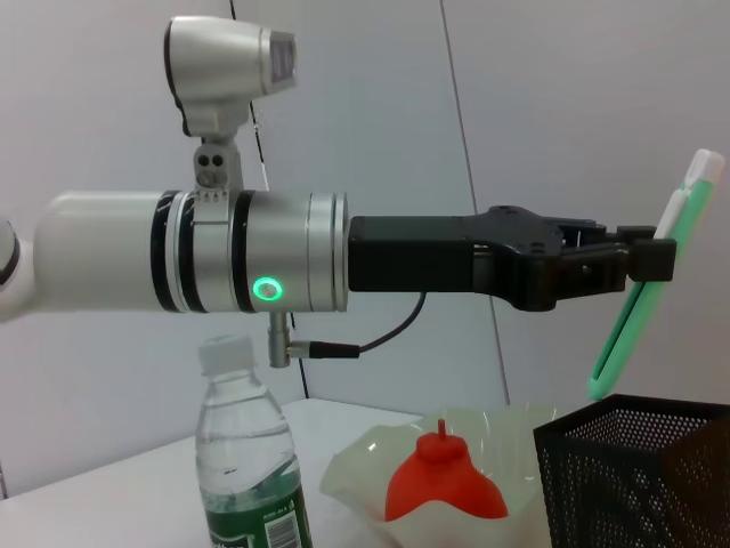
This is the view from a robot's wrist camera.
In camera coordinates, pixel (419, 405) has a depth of 0.832 meters.
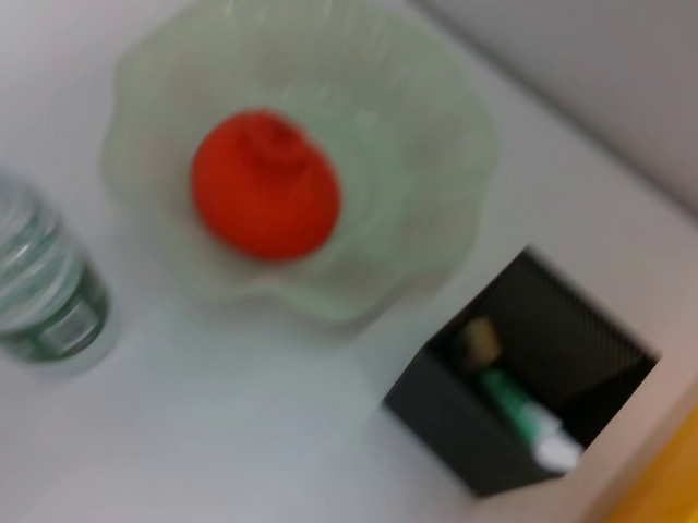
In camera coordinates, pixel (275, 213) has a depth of 0.352 meters.
